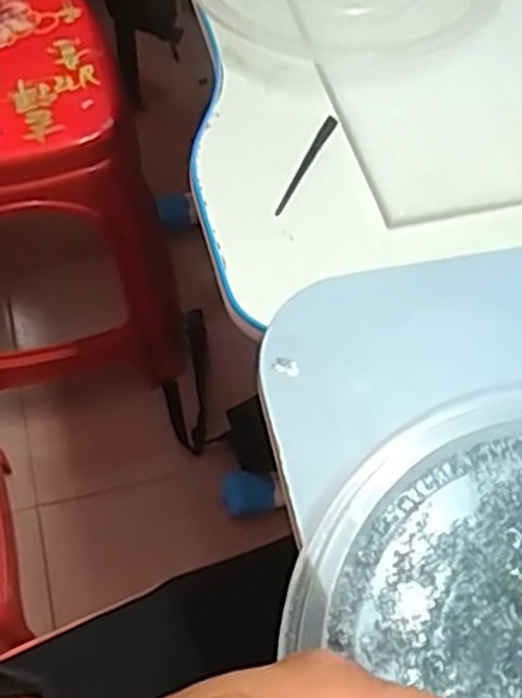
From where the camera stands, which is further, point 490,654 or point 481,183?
point 481,183

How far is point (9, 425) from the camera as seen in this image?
112.5 cm

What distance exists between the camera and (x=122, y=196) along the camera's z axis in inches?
35.26

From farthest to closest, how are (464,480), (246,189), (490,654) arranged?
(246,189) > (464,480) > (490,654)

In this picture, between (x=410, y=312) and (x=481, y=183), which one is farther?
(x=481, y=183)

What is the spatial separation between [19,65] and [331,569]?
729 millimetres

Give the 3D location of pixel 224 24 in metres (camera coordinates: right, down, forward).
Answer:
(-0.025, -0.223, 0.565)

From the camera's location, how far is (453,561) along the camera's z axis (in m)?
0.32

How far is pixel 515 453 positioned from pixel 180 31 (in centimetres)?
114.6

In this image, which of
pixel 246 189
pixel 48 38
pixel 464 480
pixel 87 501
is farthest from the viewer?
pixel 87 501

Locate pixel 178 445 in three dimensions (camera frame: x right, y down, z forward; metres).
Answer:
(-0.111, 0.131, 1.109)

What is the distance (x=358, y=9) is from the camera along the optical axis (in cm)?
57.7

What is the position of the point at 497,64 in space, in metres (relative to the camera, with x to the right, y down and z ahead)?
(0.160, -0.192, 0.555)

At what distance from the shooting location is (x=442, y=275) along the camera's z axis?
0.38 meters

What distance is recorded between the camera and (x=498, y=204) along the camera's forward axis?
50.6 centimetres

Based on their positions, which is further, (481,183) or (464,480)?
(481,183)

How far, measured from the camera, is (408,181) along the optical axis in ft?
1.66

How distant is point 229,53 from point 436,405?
326 mm

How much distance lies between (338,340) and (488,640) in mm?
138

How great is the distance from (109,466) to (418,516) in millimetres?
836

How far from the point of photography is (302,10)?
22.54 inches

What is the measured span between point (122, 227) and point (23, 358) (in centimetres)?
22.7

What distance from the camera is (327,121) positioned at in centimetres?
53.2
